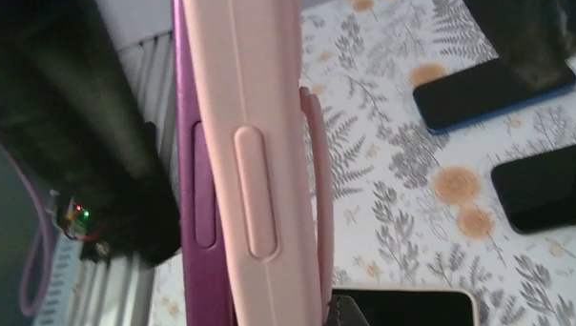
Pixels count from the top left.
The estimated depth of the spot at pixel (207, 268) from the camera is 6 centimetres.
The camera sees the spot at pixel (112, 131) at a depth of 8 centimetres.
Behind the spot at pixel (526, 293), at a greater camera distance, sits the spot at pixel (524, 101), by 9 centimetres.
